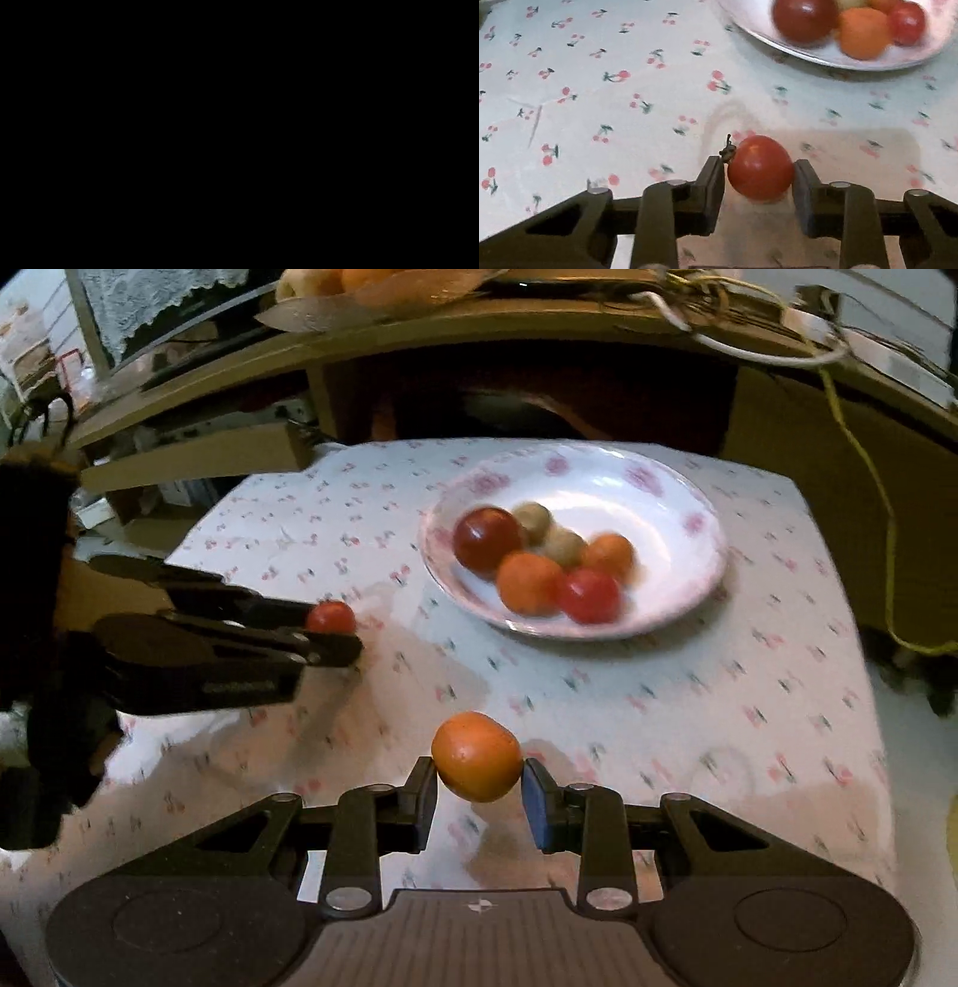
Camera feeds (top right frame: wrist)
- farther target (the cherry-print tablecloth @ (571, 56), the red fruit @ (760, 167)): The cherry-print tablecloth
- required jaw opening for the red fruit @ (760, 167): 2.7 centimeters
- spatial distance the cherry-print tablecloth @ (571, 56) to the red fruit @ (760, 167): 17.4 centimeters
